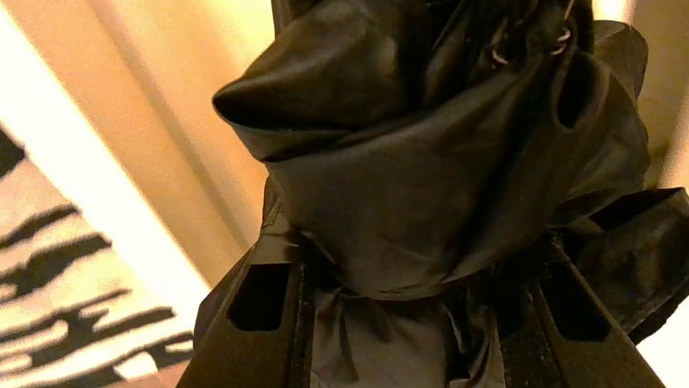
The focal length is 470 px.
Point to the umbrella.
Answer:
(444, 170)

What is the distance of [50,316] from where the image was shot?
742 millimetres

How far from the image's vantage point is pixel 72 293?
2.369ft

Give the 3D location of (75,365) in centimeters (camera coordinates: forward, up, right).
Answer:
(82.9, -30.8, -48.3)

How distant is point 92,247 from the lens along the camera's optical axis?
2.223ft

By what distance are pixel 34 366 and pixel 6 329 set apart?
0.367 ft

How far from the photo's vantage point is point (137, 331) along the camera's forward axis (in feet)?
2.65

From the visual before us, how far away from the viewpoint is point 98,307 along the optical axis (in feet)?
2.46

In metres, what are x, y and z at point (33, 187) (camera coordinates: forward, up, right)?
(0.600, 0.007, -0.396)

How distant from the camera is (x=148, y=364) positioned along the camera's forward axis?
867 millimetres

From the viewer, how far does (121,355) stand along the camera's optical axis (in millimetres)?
835

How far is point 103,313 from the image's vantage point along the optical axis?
30.02 inches

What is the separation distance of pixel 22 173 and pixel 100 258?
167 mm
